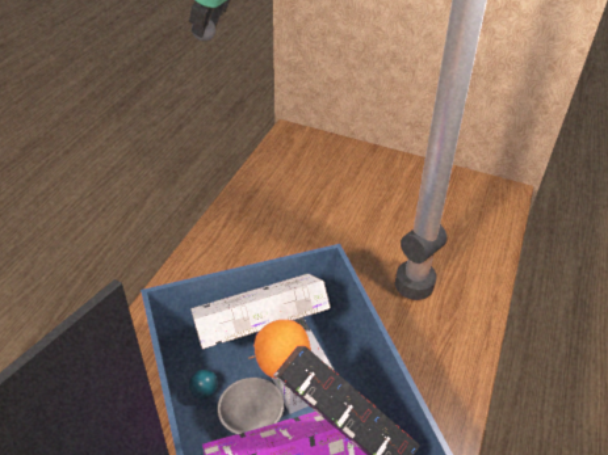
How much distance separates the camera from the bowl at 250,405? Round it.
About 89 centimeters.
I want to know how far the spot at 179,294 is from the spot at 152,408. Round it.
Straight line: 30 centimeters.
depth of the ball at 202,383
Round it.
Approximately 88 centimeters.
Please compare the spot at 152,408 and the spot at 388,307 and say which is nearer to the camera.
The spot at 152,408 is closer to the camera.
